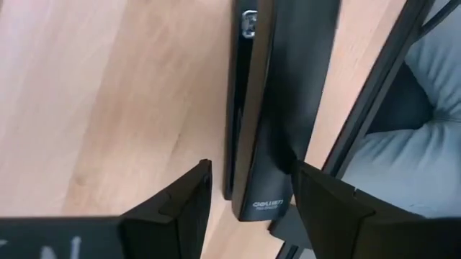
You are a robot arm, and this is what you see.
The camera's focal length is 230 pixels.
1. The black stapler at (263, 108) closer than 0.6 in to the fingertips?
Nope
